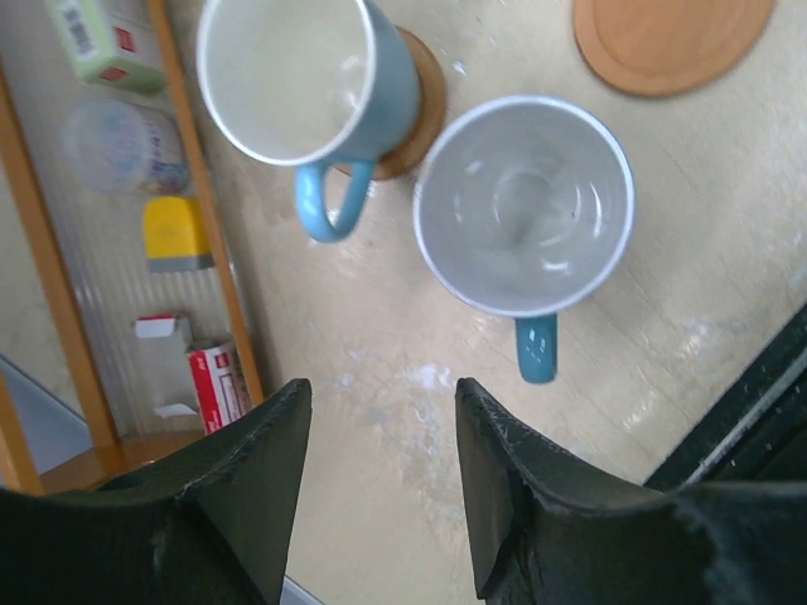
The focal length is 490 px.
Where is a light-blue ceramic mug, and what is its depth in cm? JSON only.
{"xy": [309, 85], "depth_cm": 27.6}
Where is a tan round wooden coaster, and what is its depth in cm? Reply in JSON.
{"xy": [651, 47], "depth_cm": 24.6}
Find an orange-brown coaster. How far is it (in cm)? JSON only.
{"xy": [412, 150], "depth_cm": 29.4}
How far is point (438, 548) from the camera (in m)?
0.36
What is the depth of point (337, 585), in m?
0.40
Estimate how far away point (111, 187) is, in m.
0.32
